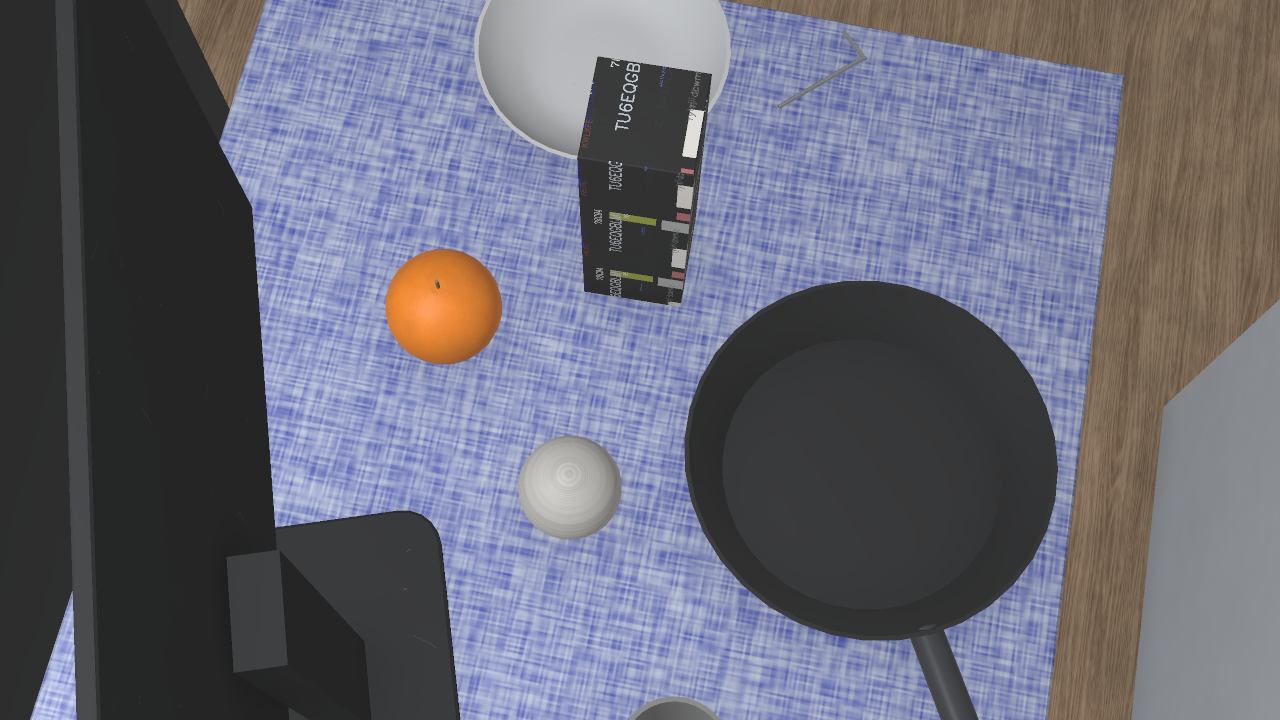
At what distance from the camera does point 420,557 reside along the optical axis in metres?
1.03

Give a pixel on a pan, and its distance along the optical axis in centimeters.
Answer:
(873,467), 106.0 centimeters

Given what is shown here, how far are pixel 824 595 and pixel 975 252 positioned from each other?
27.0 centimetres

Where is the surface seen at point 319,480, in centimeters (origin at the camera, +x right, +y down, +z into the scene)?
(-21.3, 8.0, 105.6)

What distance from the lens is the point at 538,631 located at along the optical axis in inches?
40.38

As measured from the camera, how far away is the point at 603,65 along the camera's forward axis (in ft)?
3.04

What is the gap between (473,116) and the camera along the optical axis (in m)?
1.15

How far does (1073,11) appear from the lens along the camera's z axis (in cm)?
196.5

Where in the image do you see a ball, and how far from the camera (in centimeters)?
[569,487], 98.9 centimeters

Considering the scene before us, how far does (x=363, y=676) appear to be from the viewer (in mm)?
986

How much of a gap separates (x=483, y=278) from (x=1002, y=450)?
36.3 centimetres

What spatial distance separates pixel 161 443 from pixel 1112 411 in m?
1.35

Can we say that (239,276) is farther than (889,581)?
No

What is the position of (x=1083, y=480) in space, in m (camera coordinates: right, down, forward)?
(0.493, 0.134, 1.768)

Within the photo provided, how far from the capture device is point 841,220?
1.12 metres

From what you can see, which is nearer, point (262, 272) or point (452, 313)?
point (452, 313)

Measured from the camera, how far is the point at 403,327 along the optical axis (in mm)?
1033

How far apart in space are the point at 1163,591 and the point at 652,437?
32.30 inches

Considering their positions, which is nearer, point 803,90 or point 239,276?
point 239,276
